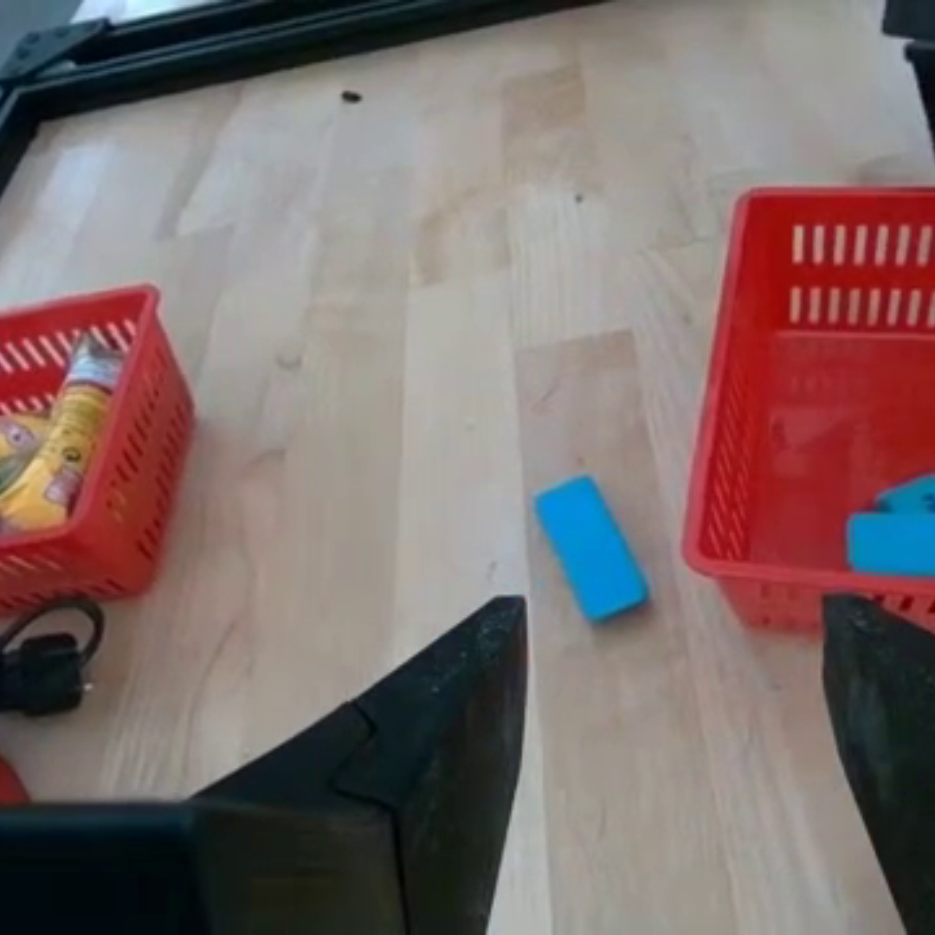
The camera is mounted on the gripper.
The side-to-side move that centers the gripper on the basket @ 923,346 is 11.1 cm right.
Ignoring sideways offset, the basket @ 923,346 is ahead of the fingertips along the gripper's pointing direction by 21.1 cm.
